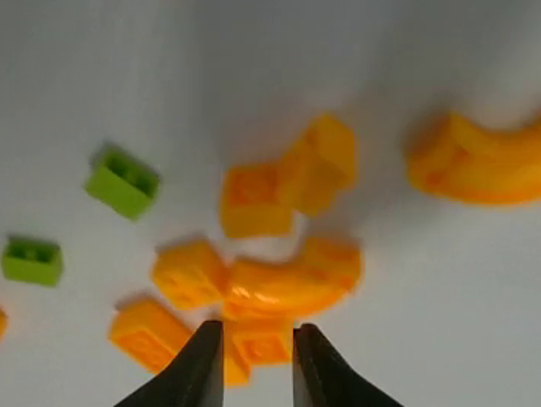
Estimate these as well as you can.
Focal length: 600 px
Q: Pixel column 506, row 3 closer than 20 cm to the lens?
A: Yes.
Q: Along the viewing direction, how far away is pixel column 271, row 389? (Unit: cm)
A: 21.0 cm.
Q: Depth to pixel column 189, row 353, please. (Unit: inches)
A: 4.5 in.
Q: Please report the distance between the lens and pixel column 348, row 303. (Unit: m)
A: 0.175 m.
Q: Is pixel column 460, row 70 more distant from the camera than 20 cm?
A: No.
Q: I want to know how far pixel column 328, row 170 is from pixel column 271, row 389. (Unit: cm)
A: 11.2 cm.
